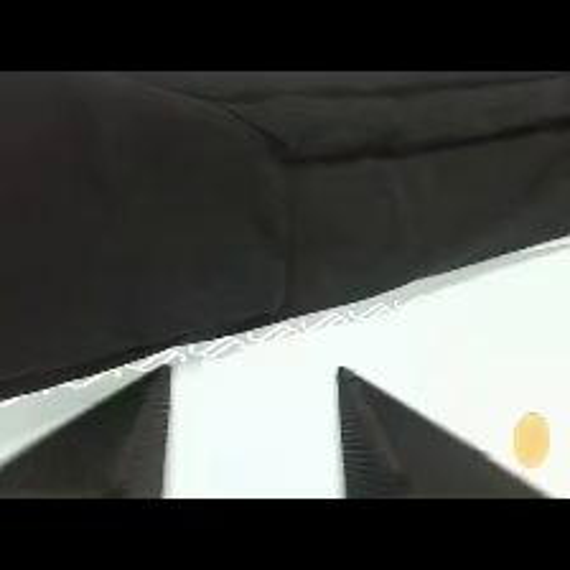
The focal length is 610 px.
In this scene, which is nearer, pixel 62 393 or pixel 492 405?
pixel 62 393

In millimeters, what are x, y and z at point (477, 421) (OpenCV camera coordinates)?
(145, 87, 419)

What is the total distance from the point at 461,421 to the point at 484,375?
0.04 meters

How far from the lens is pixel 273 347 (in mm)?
351

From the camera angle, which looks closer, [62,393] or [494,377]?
[62,393]

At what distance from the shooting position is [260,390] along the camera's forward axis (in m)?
0.34

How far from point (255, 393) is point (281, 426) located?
25mm

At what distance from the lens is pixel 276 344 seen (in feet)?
1.15

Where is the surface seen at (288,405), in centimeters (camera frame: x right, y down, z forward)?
(1.3, 6.4, 35.2)

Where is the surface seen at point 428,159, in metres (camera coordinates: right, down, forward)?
(0.093, -0.078, 0.349)

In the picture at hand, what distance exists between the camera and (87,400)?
0.988ft

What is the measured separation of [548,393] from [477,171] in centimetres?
19.2

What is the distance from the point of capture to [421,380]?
0.40m

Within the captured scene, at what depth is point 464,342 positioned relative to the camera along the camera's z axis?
1.373 ft

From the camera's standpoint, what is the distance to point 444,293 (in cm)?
41.3

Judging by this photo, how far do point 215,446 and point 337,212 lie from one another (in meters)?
0.14

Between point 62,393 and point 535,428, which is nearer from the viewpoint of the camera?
point 62,393

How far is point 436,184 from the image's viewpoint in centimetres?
35.1

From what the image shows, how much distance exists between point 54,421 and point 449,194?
24.7 cm

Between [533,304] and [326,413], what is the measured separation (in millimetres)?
195

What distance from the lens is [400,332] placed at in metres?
0.39
